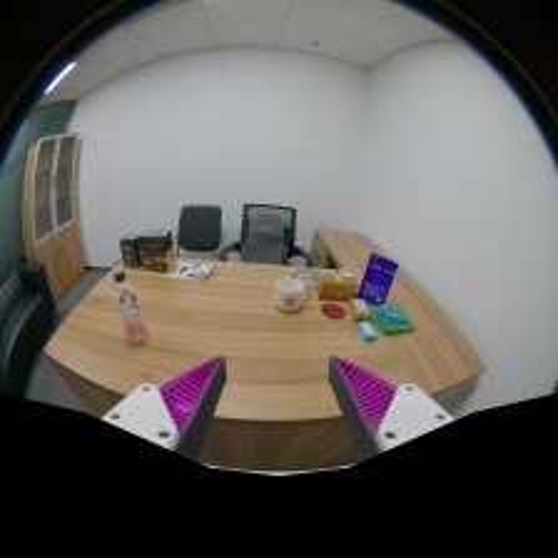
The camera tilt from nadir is 61 degrees.
